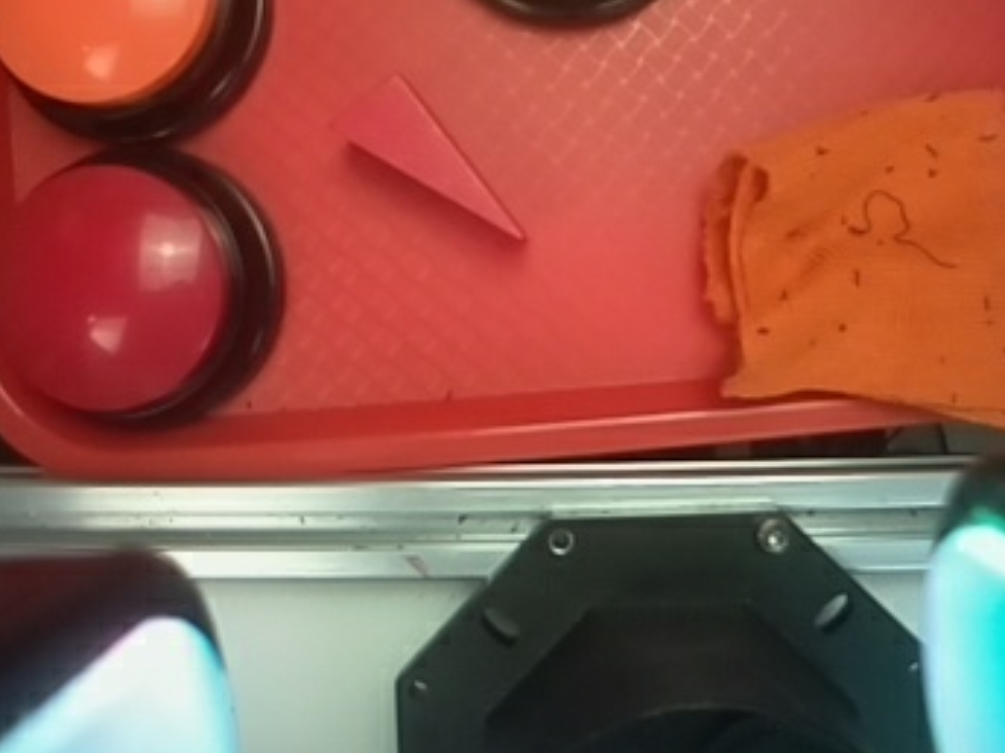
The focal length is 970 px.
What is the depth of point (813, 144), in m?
0.263
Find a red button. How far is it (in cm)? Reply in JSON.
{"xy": [121, 287], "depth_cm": 26.1}
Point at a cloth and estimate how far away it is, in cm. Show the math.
Location: (886, 258)
Opposite edges: (866, 111), (882, 405)
Apparent span = √((882 − 866)² + (405 − 111)²) = 294 px
Physical span ≈ 8.6 cm
Depth = focal length × physical span ÷ apparent span = 970 × 8.6 ÷ 294 = 28.4 cm
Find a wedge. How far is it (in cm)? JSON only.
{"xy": [436, 159], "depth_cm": 27.6}
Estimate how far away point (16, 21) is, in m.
0.261
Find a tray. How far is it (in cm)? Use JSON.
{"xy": [582, 407], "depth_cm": 29.1}
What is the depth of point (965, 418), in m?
0.286
